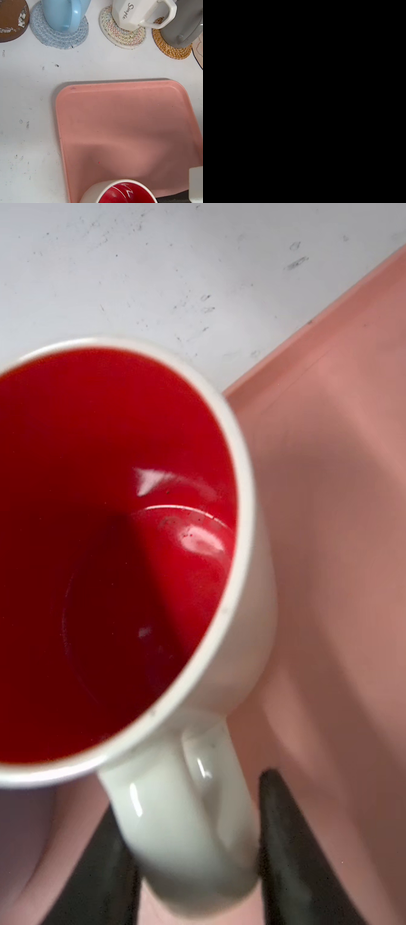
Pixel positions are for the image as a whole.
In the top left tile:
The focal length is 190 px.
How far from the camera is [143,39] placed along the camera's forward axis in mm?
417

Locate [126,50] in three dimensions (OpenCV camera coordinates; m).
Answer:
(0.052, -0.096, 0.399)

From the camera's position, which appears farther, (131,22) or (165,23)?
(131,22)

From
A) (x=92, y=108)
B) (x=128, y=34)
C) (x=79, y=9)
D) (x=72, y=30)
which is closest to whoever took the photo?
(x=79, y=9)

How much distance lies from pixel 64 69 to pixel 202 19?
252mm

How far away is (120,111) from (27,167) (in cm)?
17.2

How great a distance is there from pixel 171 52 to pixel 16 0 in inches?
12.68

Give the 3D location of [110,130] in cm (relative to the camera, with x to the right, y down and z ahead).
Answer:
(1.5, 4.7, 31.8)

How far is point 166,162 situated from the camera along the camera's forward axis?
33.1 cm

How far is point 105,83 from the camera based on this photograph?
336 mm

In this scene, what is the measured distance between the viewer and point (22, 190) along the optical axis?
0.25 meters

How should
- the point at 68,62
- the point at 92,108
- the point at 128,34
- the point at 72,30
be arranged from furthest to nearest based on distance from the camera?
1. the point at 128,34
2. the point at 68,62
3. the point at 92,108
4. the point at 72,30

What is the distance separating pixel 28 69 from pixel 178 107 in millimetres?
291

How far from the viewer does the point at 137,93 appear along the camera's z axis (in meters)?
0.37

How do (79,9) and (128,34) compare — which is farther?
(128,34)

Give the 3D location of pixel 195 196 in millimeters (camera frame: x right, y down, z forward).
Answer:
(80, 75, 156)

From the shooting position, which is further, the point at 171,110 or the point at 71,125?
the point at 171,110

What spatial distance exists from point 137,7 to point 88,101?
0.17 m

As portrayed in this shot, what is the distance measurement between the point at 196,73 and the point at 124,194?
31.7 centimetres

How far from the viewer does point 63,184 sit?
10.46 inches

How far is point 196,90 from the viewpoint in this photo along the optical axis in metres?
0.42

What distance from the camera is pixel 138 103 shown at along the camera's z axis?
35.7 centimetres

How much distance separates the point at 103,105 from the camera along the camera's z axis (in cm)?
33.1
